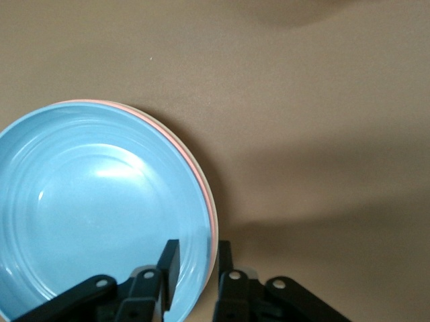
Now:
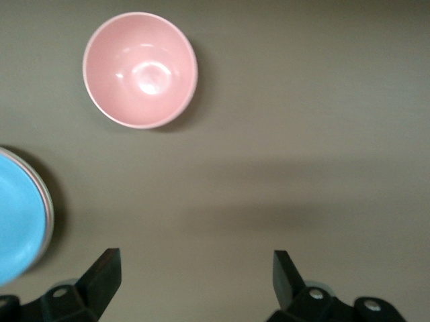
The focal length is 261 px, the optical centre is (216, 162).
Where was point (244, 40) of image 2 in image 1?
out of view
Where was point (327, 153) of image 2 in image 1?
out of view
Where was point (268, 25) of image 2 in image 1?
out of view
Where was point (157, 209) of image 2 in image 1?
[416, 164]
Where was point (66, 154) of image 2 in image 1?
[212, 96]
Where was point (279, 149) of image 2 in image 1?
out of view
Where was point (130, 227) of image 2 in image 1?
[361, 213]
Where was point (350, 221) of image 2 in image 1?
out of view
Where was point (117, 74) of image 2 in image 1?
out of view
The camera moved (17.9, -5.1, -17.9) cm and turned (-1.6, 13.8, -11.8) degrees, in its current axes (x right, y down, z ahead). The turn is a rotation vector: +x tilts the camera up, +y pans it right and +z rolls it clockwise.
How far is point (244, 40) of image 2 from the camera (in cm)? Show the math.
In image 1: out of view, so can't triangulate
Depth by eye ≈ 36.1 cm
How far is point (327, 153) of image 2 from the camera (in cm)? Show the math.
In image 1: out of view, so can't triangulate
Depth by eye ≈ 38.2 cm
